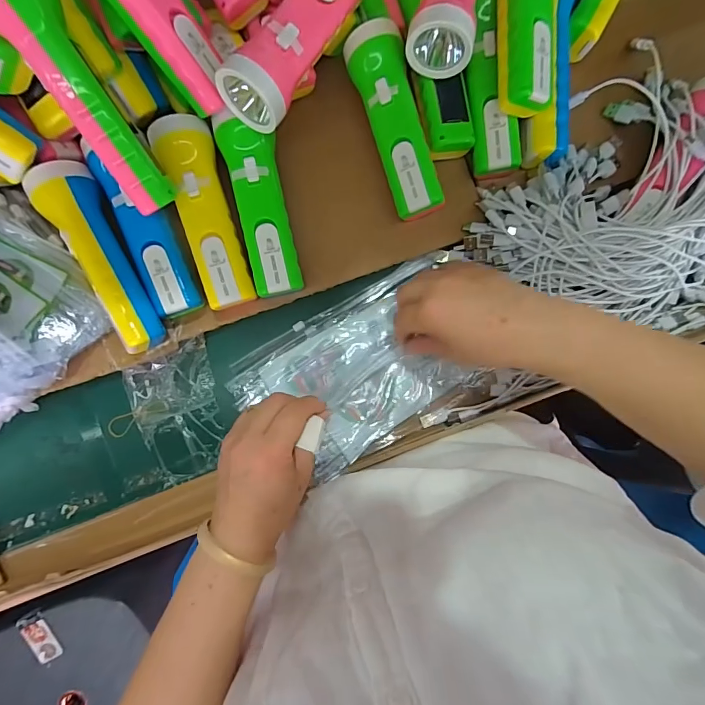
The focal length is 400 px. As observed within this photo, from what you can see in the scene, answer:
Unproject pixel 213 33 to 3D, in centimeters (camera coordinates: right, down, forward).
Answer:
(-12.2, -28.0, 35.8)

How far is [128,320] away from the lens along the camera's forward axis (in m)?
0.346

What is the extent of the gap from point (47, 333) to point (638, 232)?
0.519 meters

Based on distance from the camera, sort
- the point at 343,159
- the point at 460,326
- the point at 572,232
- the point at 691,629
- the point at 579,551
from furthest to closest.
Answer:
the point at 343,159
the point at 572,232
the point at 460,326
the point at 579,551
the point at 691,629

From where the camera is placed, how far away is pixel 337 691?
8.42 inches

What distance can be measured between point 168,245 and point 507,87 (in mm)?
318

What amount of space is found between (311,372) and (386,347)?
3.04 inches

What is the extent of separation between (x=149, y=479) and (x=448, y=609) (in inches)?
12.80

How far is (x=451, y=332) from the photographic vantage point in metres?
0.301

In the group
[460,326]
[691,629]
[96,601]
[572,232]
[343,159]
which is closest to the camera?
[691,629]

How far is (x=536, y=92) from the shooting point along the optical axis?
0.337 metres

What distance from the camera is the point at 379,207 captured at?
1.282ft

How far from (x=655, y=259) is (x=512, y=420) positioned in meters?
0.209

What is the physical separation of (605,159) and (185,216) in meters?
0.403

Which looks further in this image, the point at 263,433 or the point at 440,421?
the point at 440,421

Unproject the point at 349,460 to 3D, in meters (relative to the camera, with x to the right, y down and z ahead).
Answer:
(-0.003, 0.100, 0.374)

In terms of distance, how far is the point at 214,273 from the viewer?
1.164ft

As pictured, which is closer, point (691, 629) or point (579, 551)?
point (691, 629)

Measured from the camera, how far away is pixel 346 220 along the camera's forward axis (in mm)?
389

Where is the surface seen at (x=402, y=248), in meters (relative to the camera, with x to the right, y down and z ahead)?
(0.049, -0.101, 0.394)

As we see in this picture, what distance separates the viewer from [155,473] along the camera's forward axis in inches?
16.21

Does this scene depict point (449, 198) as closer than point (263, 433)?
No

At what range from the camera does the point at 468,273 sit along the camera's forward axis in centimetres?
32.0
